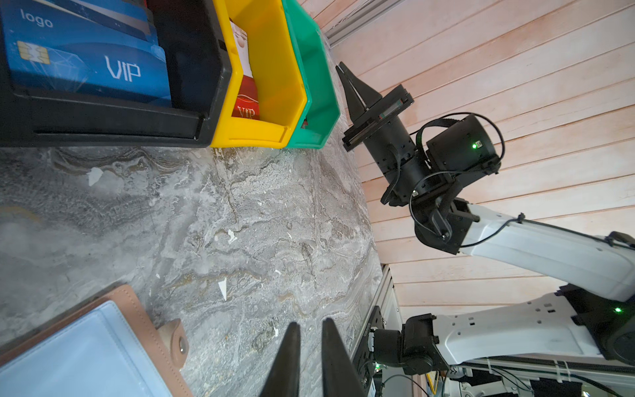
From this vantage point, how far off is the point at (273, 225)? 30.0 centimetres
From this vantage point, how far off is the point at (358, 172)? 67.8 centimetres
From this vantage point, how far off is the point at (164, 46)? 19.3 centimetres
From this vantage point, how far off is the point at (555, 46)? 51.7 centimetres
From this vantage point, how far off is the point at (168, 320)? 17.5 centimetres
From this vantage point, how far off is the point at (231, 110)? 19.5 centimetres
